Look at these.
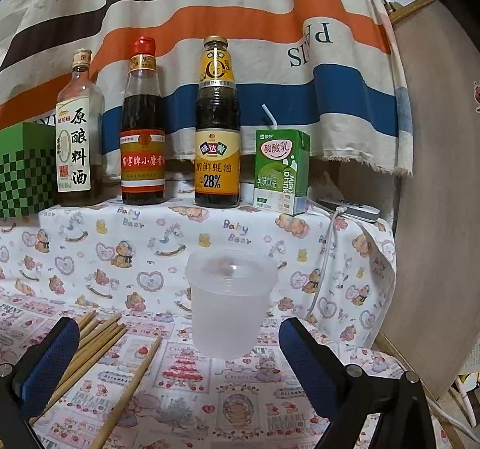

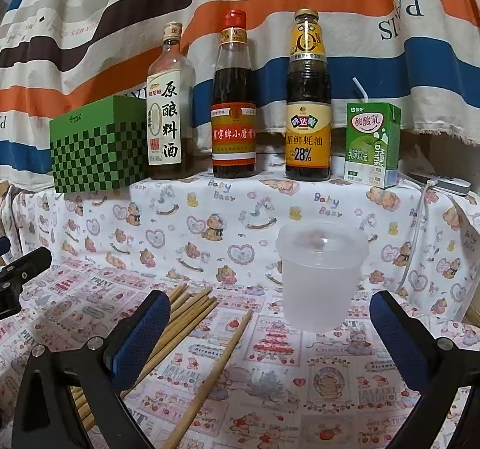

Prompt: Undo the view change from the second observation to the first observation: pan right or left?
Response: Left.

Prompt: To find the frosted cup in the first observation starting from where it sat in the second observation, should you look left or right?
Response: Left.

